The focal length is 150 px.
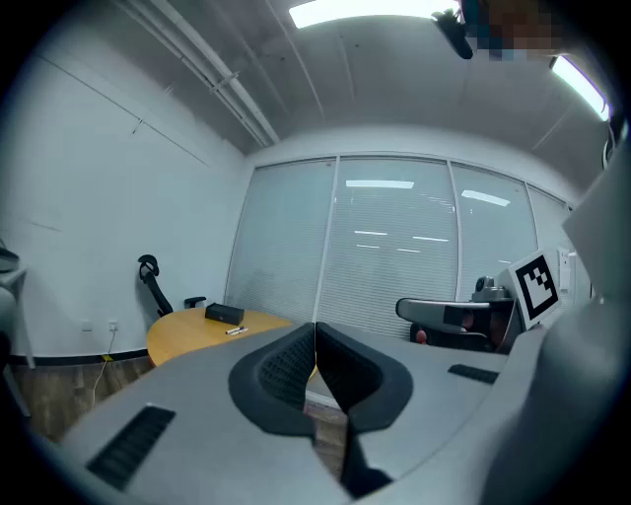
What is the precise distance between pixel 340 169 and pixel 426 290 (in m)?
1.497

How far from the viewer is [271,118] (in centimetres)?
215.9

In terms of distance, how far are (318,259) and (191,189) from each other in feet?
5.632

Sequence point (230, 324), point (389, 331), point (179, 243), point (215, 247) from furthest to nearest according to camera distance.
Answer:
point (215, 247), point (179, 243), point (389, 331), point (230, 324)

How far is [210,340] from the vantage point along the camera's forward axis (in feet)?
2.174

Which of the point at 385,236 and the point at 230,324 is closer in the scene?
the point at 230,324

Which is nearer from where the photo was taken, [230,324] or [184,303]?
[230,324]

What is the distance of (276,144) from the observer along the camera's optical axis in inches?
76.53

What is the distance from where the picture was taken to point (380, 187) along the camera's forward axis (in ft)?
4.481

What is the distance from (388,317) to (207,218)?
2327 mm

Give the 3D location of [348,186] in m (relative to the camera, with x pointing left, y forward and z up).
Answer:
(-0.331, 1.472, 0.678)

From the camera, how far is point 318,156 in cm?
163.0

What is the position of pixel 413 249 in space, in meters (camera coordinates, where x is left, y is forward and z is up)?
(-0.853, 1.182, 0.021)

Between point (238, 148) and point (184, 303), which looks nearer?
point (184, 303)

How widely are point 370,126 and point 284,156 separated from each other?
1218 millimetres

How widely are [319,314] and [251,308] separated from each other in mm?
818

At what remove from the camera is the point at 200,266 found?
5.339 ft

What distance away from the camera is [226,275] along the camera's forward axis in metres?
1.748

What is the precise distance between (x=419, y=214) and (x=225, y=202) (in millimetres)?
2405

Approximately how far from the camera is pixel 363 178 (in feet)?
4.720

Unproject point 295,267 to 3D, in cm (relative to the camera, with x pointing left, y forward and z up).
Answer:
(22.1, 150.1, -16.7)

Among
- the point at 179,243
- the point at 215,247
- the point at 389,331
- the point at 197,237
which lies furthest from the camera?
the point at 215,247

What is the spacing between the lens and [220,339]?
0.708 metres
